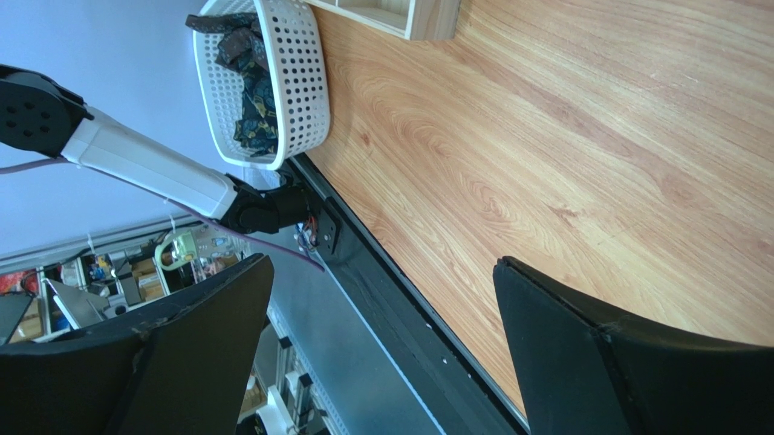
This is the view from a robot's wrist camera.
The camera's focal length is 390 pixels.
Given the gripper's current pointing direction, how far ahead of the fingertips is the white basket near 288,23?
0.39 meters along the approach axis.

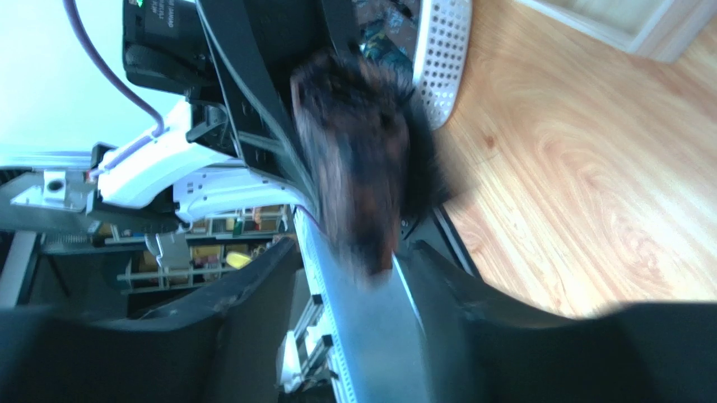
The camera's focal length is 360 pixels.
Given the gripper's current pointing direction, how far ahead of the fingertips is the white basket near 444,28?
0.33 meters along the approach axis.

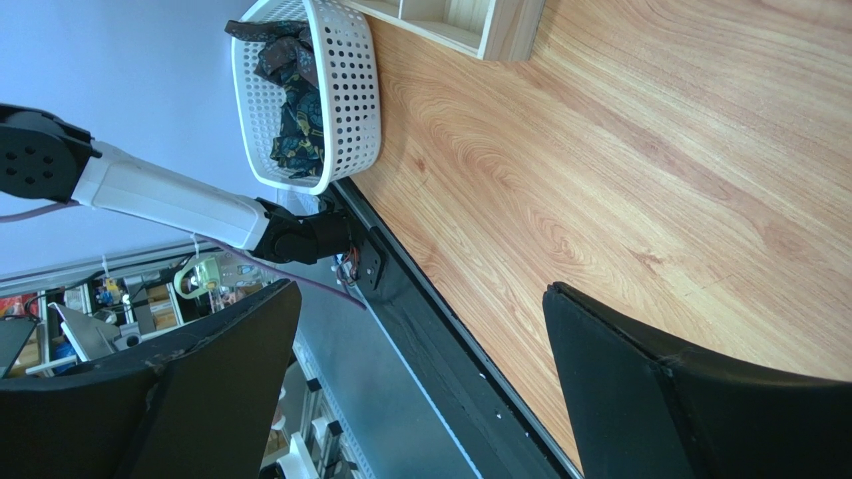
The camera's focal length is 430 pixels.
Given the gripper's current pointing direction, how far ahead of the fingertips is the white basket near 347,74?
0.36 meters along the approach axis.

